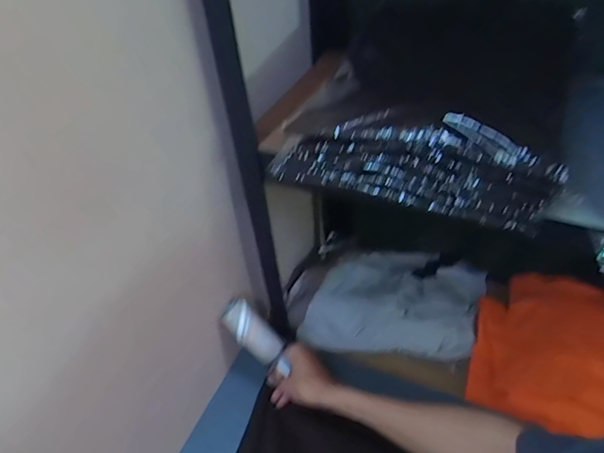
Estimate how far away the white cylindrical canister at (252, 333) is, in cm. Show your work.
Opposite edges: (226, 306), (290, 373)
Real size: about 14.6 cm
Size in pixels = sqrt((290 - 226)^2 + (373 - 306)^2) = 93 px
Focal length: about 430 px
Depth = focal length * real size / size in pixels = 430 * 14.6 / 93 = 67.5 cm
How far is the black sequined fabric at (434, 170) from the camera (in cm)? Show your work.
Opposite edges: (307, 136), (561, 190)
Real size: about 24.8 cm
Size in pixels = sqrt((561 - 307)^2 + (190 - 136)^2) = 260 px
Depth = focal length * real size / size in pixels = 430 * 24.8 / 260 = 41.0 cm
